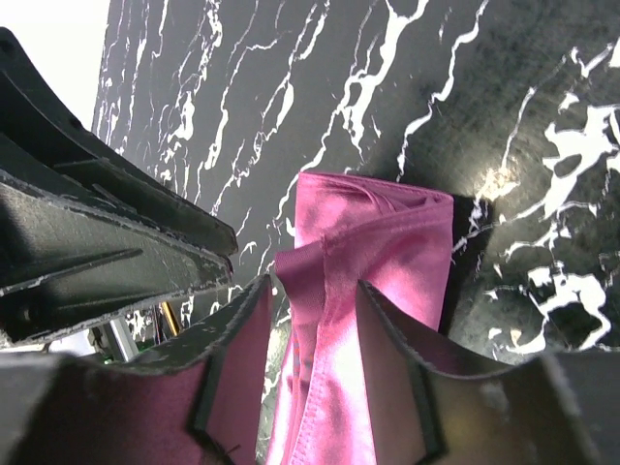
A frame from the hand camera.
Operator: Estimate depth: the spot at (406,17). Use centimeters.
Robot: Approximately 17.4 centimeters.
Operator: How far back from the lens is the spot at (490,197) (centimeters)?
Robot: The camera is 15.4 centimeters from the spot at (490,197).
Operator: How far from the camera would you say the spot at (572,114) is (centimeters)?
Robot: 13.2 centimeters, roughly.
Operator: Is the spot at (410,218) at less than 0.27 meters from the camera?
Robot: yes
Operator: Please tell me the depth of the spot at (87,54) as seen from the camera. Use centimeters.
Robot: It's 49.9 centimeters away.
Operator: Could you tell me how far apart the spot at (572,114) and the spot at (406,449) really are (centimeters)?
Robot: Around 12.6 centimeters.
